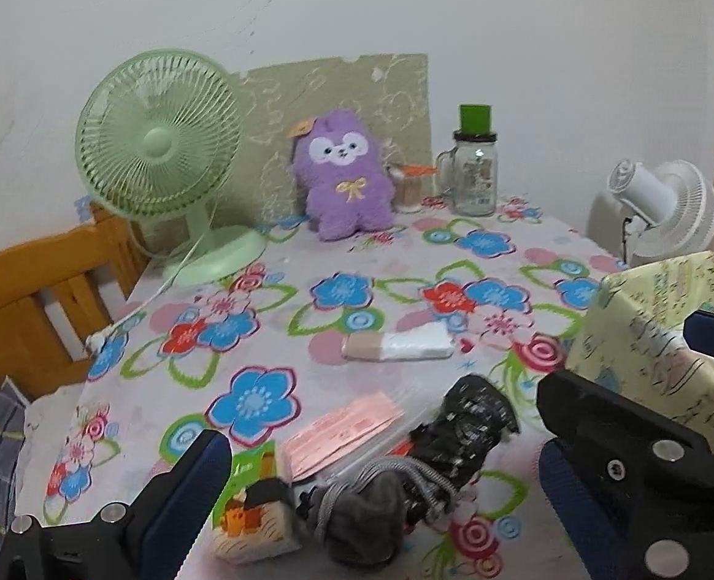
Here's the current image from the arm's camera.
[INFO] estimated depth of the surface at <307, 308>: 420 millimetres
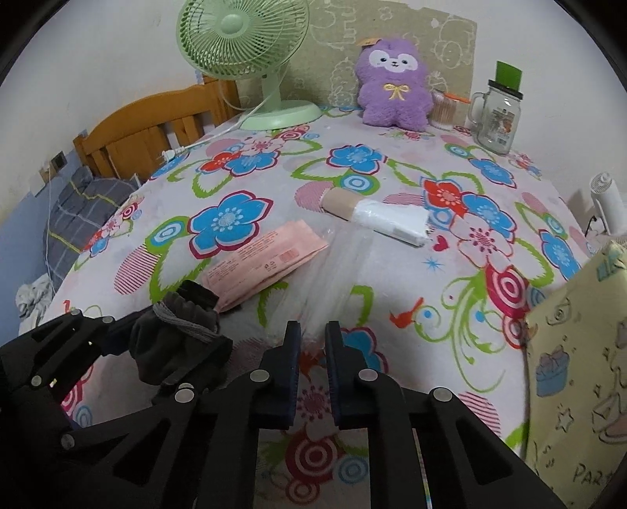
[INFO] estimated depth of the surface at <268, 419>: 65 millimetres
